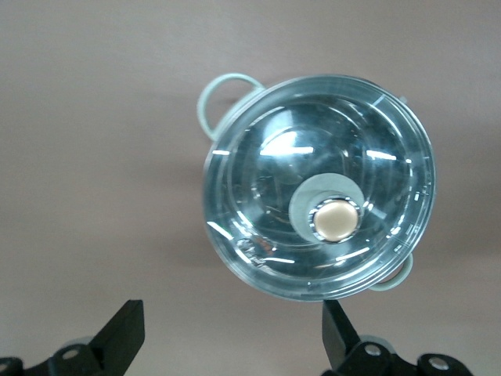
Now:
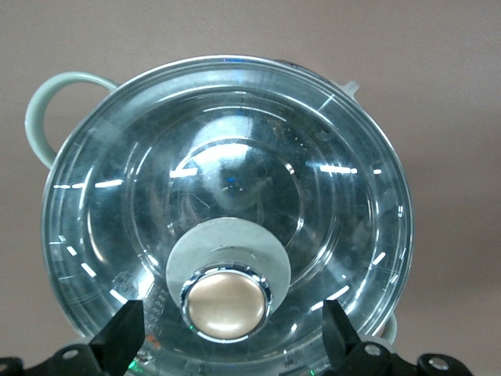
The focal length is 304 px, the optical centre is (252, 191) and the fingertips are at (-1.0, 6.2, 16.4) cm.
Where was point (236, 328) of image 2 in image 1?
[341, 234]
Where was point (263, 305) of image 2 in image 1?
[357, 222]
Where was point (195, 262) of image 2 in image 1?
[312, 197]
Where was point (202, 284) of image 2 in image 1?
[324, 208]
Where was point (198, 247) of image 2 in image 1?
[314, 189]
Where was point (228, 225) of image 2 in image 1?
[333, 177]
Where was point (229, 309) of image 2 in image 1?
[339, 222]
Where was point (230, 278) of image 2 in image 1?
[341, 205]
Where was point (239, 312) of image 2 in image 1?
[344, 225]
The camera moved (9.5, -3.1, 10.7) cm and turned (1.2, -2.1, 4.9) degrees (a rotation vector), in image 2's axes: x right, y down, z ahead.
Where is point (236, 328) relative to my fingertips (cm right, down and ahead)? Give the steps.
Same point in image 1: (341, 234)
Lens distortion: small
Corrected for the turn = (341, 234) rotated by (-1.2, 2.1, -4.9) degrees = (357, 233)
Parallax in x = 357 - 236 = 121 px
Pixels from centre = 357 - 252 = 105 px
Depth = (focal length * move right - pixels from centre * move ahead) / parallax = (304 * 9.5 - 105 * 10.7) / 121 = (2888 - 1123.5) / 121 = 1764.5 / 121 = 14.6 cm
Right of the camera = (x - centre x) * depth / focal length = (236 - 252) * 14.6 / 304 = -0.8 cm
Down from the camera = (y - centre y) * depth / focal length = (328 - 191) * 14.6 / 304 = 6.6 cm
From the fingertips = (right, down, depth) - fingertips = (-0.8, 6.6, 14.6) - (-1.0, 6.2, 16.4) = (0.2, 0.4, -1.8) cm
Between the fingers? yes
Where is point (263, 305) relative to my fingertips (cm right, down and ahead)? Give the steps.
Same point in image 1: (357, 222)
Lens distortion: small
Corrected for the turn = (357, 222) rotated by (-1.2, 2.1, -4.9) degrees = (372, 219)
Parallax in x = 372 - 263 = 109 px
Pixels from centre = 372 - 252 = 120 px
Depth = (focal length * move right - pixels from centre * move ahead) / parallax = (304 * 9.5 - 120 * 10.7) / 109 = (2888 - 1284) / 109 = 1604 / 109 = 14.7 cm
Right of the camera = (x - centre x) * depth / focal length = (263 - 252) * 14.7 / 304 = 0.5 cm
Down from the camera = (y - centre y) * depth / focal length = (305 - 191) * 14.7 / 304 = 5.5 cm
From the fingertips = (right, down, depth) - fingertips = (0.5, 5.5, 14.7) - (-1.0, 6.2, 16.4) = (1.5, -0.7, -1.7) cm
Between the fingers? yes
